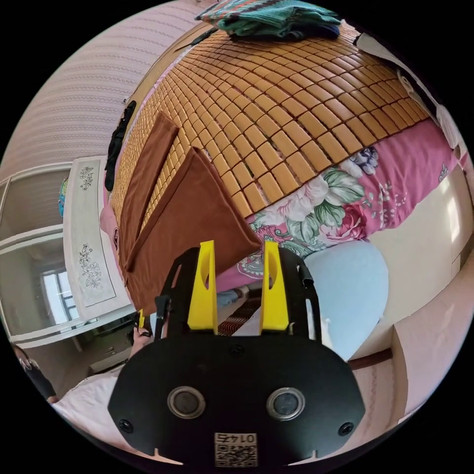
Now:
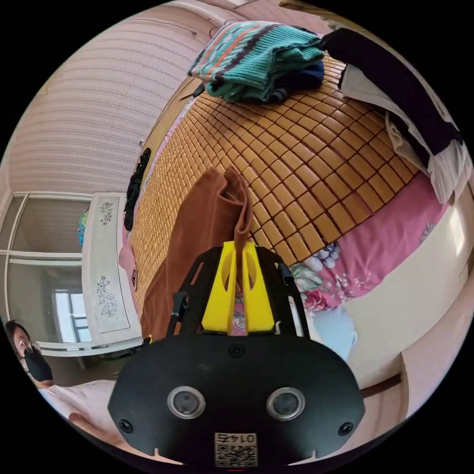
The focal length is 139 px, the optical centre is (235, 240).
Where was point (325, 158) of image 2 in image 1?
[347, 79]
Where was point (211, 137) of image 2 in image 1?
[213, 67]
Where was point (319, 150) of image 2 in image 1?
[340, 73]
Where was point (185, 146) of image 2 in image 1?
[180, 82]
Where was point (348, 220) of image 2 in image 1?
[380, 129]
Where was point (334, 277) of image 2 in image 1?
[377, 186]
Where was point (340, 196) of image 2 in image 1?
[368, 108]
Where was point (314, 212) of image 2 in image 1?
[344, 115]
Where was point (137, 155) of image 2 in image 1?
[121, 113]
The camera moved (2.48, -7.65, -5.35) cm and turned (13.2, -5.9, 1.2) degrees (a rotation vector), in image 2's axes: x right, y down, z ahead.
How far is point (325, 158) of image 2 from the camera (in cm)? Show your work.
Same point in image 1: (347, 79)
Lens distortion: too large to triangulate
Estimated depth ≈ 13.4 cm
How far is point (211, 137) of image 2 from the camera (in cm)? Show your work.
Same point in image 1: (213, 67)
Lens distortion: too large to triangulate
Estimated depth ≈ 28.4 cm
